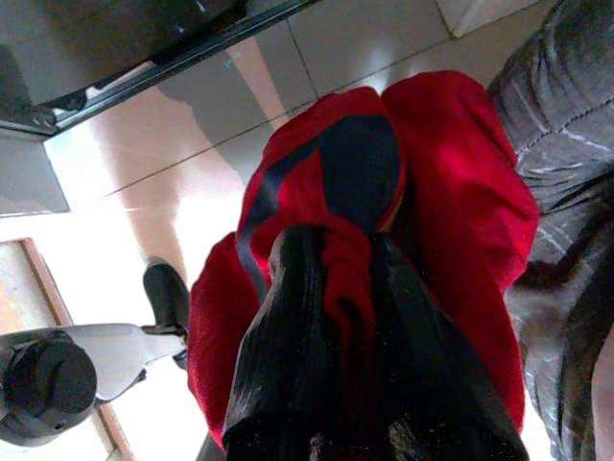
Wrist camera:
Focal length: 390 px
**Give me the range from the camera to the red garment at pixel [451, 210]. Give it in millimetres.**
about 111 millimetres

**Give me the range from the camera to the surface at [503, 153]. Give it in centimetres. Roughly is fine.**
about 15 centimetres

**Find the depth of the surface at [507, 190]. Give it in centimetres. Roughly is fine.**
about 14 centimetres

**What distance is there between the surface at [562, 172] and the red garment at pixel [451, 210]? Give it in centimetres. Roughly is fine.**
about 11 centimetres

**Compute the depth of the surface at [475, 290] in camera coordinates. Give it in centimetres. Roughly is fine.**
about 9 centimetres

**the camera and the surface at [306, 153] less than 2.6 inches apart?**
no

